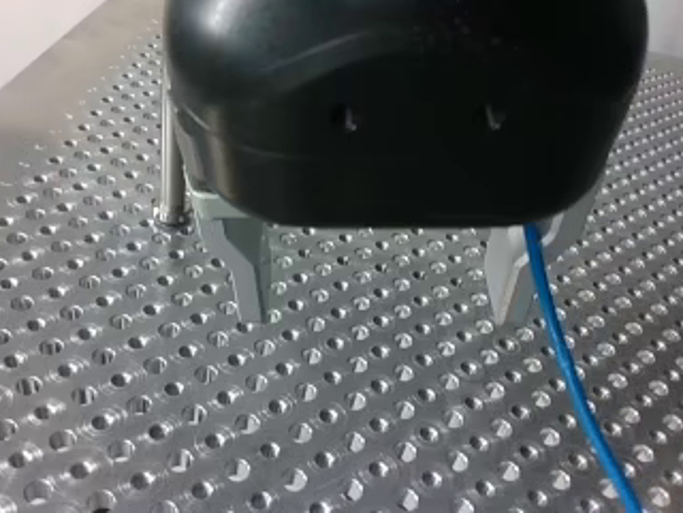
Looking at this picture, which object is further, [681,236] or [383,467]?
[681,236]

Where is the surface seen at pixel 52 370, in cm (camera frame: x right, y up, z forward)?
(-10.8, -4.3, 24.1)

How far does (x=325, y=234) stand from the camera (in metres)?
0.35

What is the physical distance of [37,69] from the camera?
1.419 feet

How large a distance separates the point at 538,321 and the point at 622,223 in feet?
0.44

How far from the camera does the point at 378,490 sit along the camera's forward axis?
22.7 centimetres

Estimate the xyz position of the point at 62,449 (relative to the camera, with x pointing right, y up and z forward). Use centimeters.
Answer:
(-9.4, -6.5, 21.7)

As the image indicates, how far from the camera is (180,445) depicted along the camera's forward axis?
0.744 ft

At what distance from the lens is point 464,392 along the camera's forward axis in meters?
0.27

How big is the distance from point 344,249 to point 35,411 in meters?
0.17

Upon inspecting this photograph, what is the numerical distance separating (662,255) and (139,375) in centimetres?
31.1

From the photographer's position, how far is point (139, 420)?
0.23 metres

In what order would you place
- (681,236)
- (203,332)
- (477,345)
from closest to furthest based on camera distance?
(203,332) → (477,345) → (681,236)

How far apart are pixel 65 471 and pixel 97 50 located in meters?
0.35

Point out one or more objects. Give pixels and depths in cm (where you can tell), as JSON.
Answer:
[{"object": "cable", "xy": [575, 394]}, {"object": "upright post", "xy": [171, 182], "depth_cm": 31.5}]

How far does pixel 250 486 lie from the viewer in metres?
0.22

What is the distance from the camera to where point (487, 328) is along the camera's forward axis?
0.31 m

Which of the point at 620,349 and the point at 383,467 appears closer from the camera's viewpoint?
the point at 383,467
